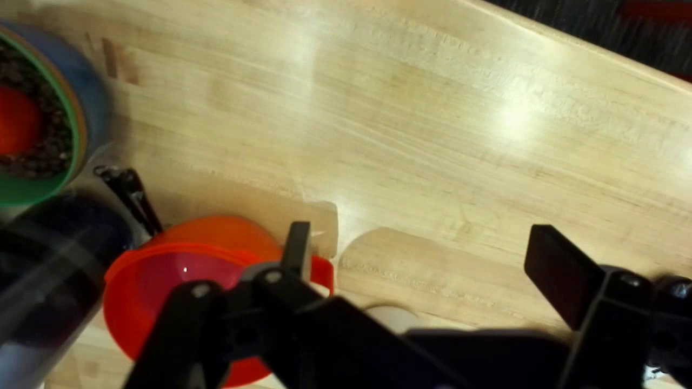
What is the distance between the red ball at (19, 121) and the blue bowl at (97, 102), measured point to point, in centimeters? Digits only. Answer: 4.4
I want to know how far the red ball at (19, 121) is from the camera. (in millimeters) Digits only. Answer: 248
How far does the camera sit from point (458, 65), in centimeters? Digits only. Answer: 27.8
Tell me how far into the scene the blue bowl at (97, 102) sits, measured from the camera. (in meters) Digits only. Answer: 0.269
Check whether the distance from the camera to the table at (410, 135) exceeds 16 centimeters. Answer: yes
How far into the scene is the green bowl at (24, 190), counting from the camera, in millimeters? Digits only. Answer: 276
